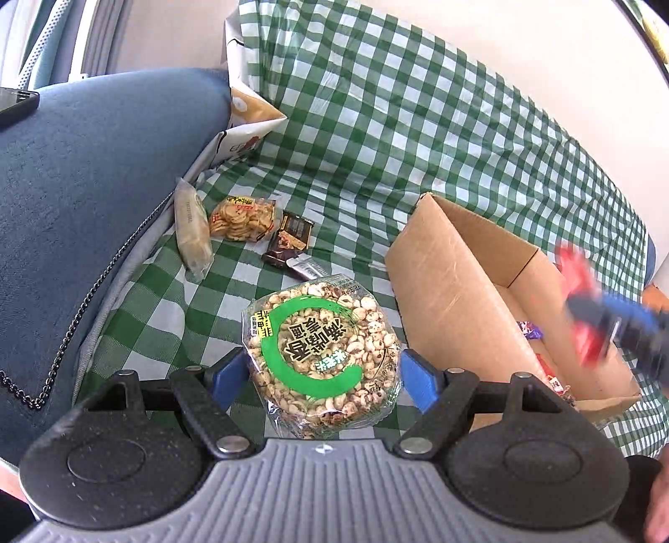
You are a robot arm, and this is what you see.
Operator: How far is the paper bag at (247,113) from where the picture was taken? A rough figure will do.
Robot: 464 mm
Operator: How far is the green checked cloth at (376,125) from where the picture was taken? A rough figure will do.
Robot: 559 mm
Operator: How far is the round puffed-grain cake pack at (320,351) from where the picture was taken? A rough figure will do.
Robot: 137 mm
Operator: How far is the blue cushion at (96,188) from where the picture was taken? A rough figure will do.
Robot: 170 mm
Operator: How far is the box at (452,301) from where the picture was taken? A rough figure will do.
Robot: 301 mm
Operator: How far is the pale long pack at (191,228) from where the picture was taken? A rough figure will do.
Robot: 296 mm
